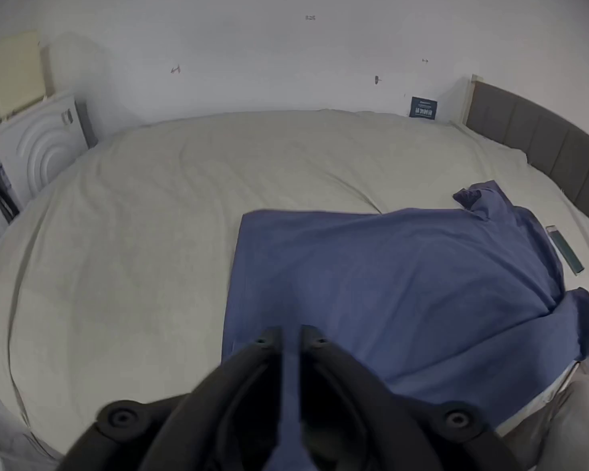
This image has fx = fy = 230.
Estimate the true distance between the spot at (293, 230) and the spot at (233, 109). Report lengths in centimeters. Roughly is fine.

approx. 93 cm

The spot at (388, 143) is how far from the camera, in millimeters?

approx. 632 mm

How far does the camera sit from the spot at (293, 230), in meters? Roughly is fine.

approx. 0.33 m

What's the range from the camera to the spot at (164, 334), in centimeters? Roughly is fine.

approx. 22 cm

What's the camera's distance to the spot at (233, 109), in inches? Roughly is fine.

approx. 39 in

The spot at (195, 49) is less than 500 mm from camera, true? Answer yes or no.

no

